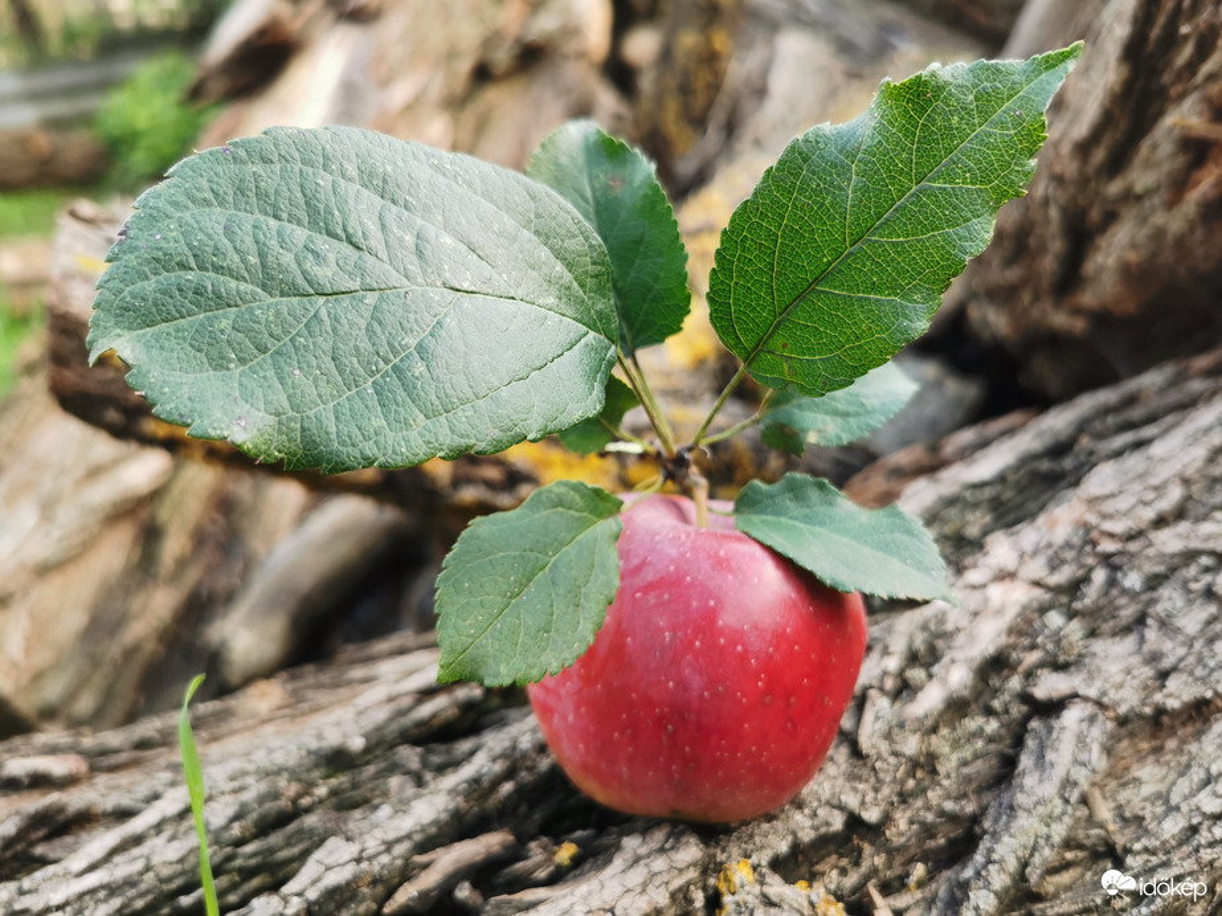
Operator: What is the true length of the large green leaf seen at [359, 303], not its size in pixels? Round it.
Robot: 9 cm
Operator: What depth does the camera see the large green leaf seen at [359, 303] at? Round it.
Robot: 22 cm
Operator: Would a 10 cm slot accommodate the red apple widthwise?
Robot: yes
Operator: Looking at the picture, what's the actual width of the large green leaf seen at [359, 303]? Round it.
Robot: 6 cm
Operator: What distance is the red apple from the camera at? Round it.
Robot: 25 cm
